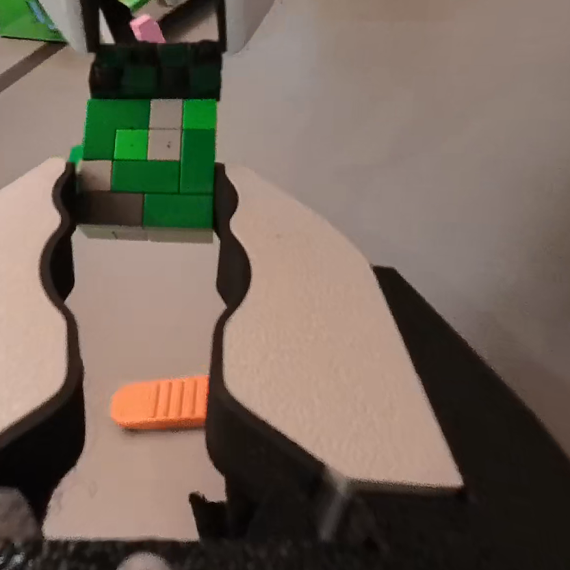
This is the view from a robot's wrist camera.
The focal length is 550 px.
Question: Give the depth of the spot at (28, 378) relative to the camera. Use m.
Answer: Approx. 0.07 m.

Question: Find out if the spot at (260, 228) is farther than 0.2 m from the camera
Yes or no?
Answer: No.

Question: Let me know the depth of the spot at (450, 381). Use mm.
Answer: Approx. 85 mm.

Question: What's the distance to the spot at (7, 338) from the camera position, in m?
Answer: Approx. 0.07 m.

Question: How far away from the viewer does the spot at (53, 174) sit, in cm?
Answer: Approx. 11 cm.

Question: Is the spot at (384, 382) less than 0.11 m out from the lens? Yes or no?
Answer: Yes.

